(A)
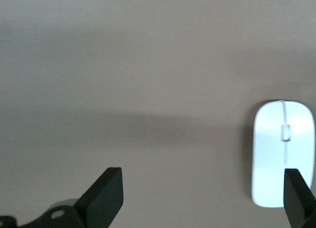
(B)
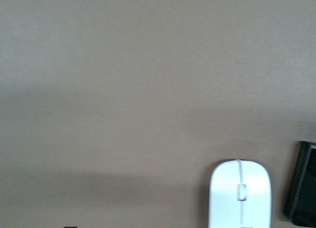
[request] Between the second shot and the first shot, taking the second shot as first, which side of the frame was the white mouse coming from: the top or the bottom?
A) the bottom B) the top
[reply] A) the bottom
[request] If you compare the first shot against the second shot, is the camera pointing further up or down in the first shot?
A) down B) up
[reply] A) down
